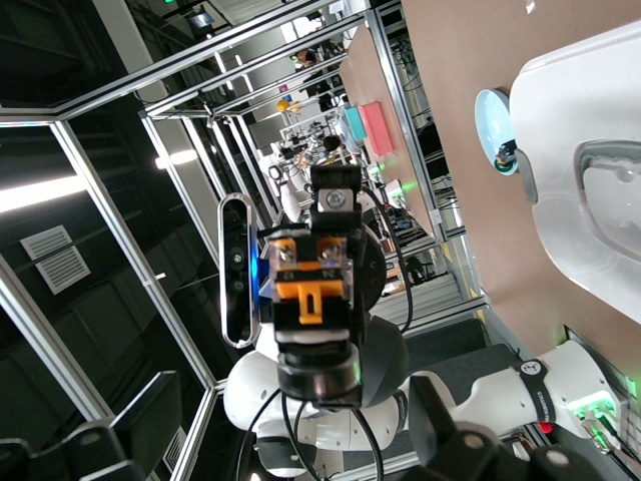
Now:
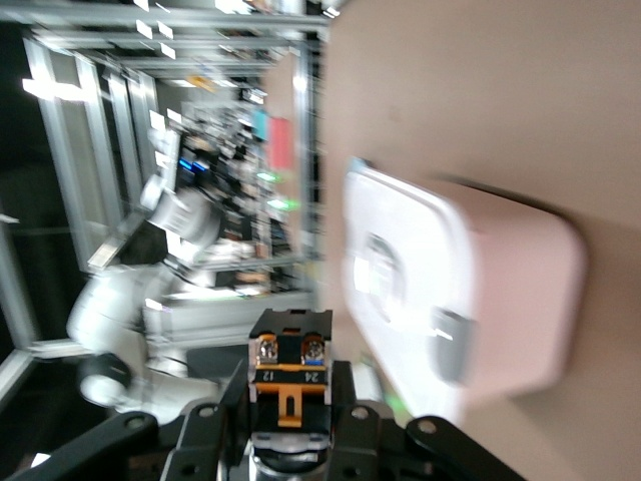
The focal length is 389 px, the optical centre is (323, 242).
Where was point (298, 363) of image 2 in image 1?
moved
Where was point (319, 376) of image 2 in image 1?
moved
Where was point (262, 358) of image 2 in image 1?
moved
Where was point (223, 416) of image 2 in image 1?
on the gripper
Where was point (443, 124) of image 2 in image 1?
out of view
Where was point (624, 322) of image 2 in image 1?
out of view
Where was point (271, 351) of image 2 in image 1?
moved
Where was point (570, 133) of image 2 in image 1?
out of view
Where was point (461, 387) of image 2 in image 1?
out of view
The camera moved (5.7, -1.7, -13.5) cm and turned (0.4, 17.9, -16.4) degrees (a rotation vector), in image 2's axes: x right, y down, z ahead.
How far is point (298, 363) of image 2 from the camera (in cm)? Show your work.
Same point in image 1: it moved, so can't triangulate
Depth ≈ 13.5 cm
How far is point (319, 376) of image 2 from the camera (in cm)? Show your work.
Same point in image 1: it moved, so can't triangulate
Depth ≈ 13.4 cm
